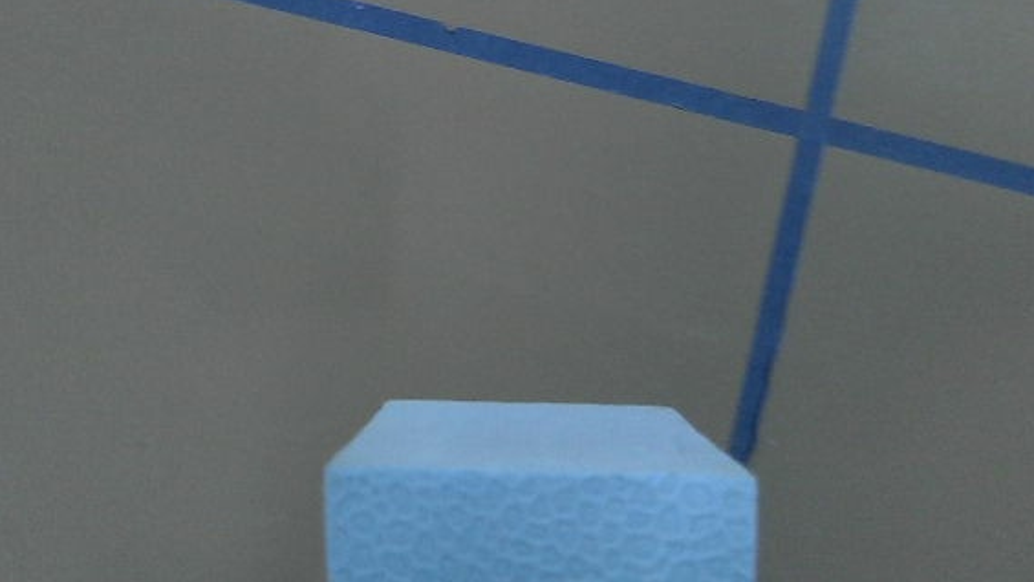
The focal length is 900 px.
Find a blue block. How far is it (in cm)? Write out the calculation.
Location: (476, 515)
Opposite edges: (326, 513), (754, 513)
Apparent size = 754 - 326 = 428 px
Actual size: about 6.4 cm
Distance = focal length * actual size / apparent size = 900 * 6.4 / 428 = 13.5 cm
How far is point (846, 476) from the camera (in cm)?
33.5
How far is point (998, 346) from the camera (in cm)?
34.1
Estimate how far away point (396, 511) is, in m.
0.133
